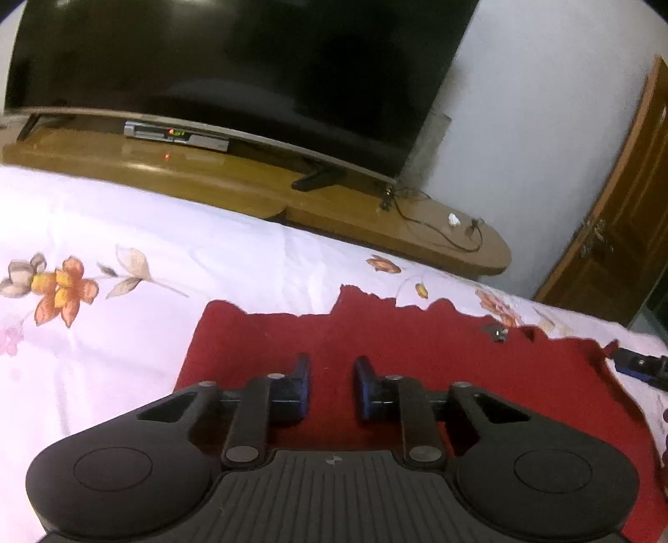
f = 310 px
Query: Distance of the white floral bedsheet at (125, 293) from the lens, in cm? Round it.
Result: 16 centimetres
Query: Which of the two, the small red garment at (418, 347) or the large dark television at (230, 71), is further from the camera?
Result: the large dark television
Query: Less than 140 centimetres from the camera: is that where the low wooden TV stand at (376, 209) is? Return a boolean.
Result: true
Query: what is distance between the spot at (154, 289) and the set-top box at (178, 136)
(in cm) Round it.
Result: 62 centimetres
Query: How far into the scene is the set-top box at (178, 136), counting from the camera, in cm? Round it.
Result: 60 centimetres
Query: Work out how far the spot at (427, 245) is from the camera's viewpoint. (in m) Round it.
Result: 0.65 metres
